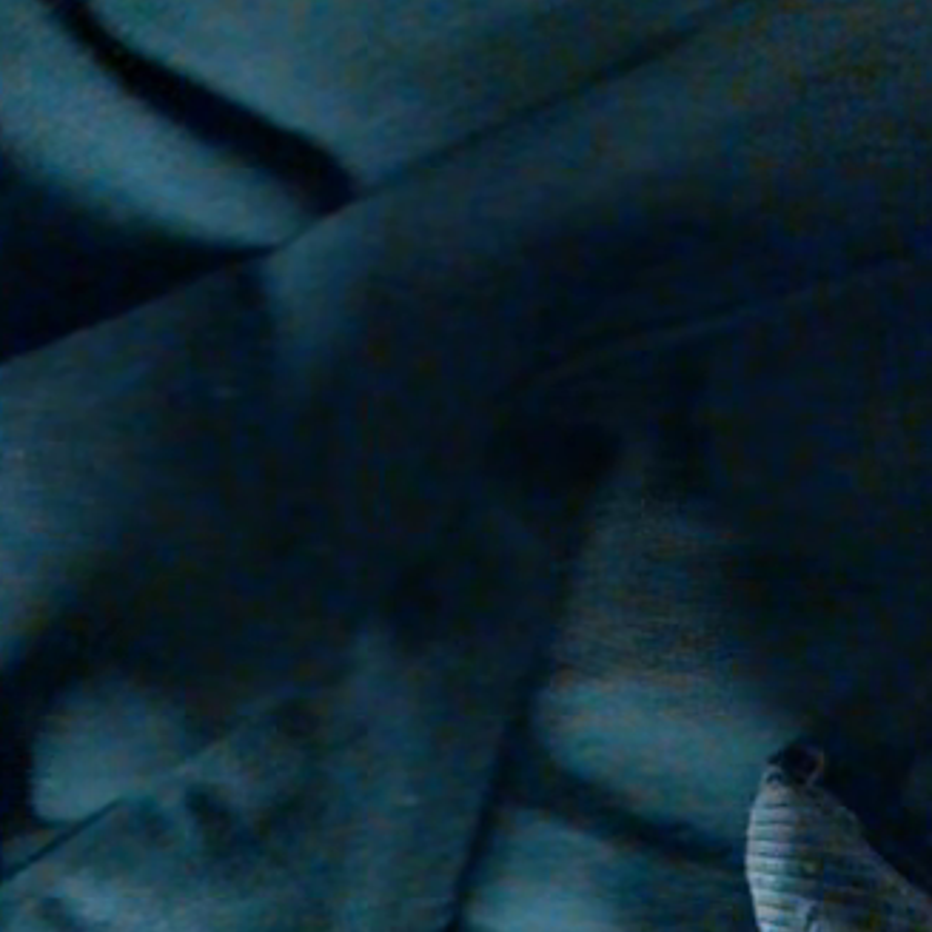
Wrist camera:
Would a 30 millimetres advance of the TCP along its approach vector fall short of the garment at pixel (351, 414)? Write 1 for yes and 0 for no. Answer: 0
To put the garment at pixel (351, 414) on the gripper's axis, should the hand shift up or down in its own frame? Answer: up
